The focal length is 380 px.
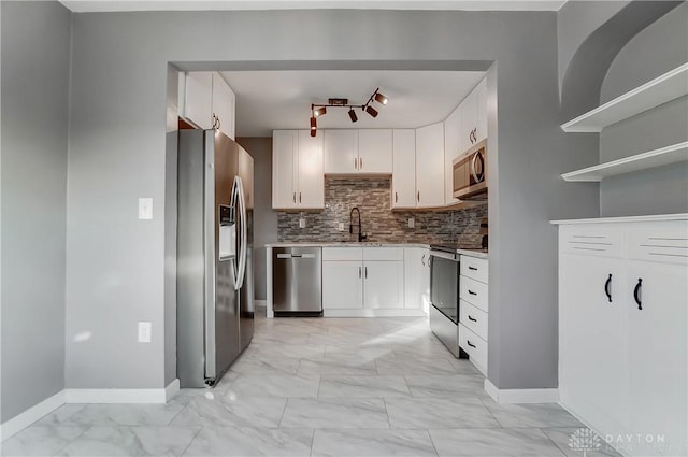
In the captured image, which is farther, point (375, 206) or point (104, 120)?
point (375, 206)

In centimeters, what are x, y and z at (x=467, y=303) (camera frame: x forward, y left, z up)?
(292, -95, -58)

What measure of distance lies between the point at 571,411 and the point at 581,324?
1.67 ft

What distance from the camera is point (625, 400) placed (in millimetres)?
1664

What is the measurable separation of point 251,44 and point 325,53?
1.49 feet

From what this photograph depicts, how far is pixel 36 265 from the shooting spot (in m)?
2.02

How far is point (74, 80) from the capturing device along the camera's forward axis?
229cm

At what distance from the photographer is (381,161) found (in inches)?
191

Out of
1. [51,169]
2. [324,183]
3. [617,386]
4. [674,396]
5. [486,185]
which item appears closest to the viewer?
[674,396]

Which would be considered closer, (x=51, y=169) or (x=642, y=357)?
(x=642, y=357)

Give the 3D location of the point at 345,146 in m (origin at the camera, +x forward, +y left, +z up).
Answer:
(4.86, -0.02, 1.05)

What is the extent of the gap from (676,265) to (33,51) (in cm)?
313

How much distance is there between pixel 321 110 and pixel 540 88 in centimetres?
209

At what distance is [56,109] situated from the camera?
2172 mm

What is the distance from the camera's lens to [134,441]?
1.83 meters

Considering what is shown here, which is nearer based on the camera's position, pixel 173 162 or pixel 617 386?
pixel 617 386

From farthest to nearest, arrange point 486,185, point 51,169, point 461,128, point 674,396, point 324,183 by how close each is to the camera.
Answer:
point 324,183, point 461,128, point 486,185, point 51,169, point 674,396

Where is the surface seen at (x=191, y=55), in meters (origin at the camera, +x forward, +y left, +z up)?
(2.31, 0.93, 1.05)

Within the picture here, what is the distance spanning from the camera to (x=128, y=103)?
90.4 inches

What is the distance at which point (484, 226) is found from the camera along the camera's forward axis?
3.51m

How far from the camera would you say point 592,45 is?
211cm

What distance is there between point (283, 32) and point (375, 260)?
9.58ft

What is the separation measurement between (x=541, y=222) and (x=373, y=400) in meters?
1.47
